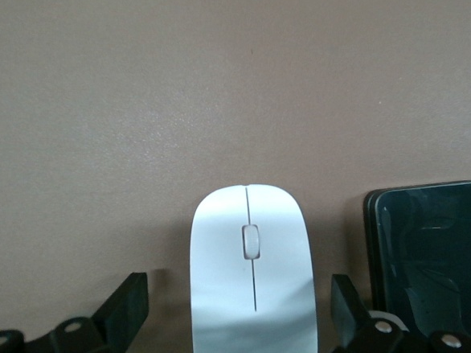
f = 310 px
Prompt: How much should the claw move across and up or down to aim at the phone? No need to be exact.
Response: Move the gripper 105 millimeters right and 5 millimeters up.

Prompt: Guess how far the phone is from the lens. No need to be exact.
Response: Around 162 millimeters.

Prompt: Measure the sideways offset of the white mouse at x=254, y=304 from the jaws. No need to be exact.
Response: That's 8 millimeters right.

